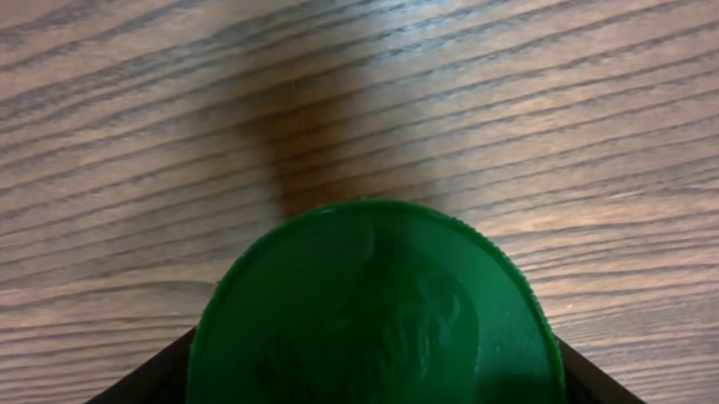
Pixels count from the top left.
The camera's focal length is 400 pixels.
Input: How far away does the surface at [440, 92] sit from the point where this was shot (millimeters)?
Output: roughly 137 millimetres
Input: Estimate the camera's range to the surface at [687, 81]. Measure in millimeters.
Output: roughly 139 millimetres
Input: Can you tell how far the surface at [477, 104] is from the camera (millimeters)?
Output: roughly 139 millimetres
